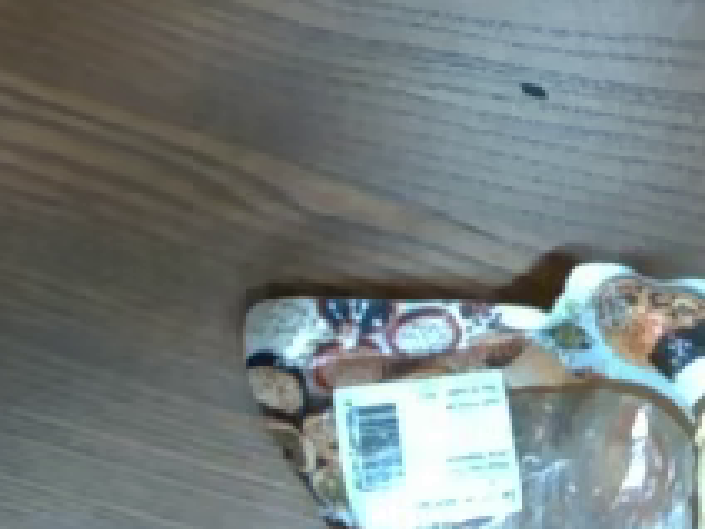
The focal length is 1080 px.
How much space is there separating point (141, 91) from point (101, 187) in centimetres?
3.2

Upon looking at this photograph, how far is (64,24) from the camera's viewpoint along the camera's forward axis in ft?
1.043

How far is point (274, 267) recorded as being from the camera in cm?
33.7

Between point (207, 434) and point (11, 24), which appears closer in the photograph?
point (11, 24)

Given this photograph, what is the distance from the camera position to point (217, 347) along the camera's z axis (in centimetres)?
34.1

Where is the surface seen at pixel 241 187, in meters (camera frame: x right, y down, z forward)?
(-0.033, -0.024, 0.331)

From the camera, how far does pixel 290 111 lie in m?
0.326

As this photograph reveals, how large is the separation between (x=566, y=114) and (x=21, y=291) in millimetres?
175

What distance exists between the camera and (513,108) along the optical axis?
1.080ft

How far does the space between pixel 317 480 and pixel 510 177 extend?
10.7 centimetres

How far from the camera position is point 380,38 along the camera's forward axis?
323mm

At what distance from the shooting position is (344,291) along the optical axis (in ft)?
1.113

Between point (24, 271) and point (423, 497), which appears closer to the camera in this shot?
point (423, 497)

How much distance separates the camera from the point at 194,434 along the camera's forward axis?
34.7cm

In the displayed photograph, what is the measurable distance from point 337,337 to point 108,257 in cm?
7.6

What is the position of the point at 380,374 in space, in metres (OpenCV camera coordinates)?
(0.008, 0.031, 0.313)

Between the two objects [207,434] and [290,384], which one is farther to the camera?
[207,434]

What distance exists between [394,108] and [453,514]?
12.0 centimetres

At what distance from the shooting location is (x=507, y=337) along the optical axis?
0.317 metres

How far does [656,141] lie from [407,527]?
139 mm

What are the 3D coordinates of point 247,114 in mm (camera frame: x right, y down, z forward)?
(-31, -45, 326)
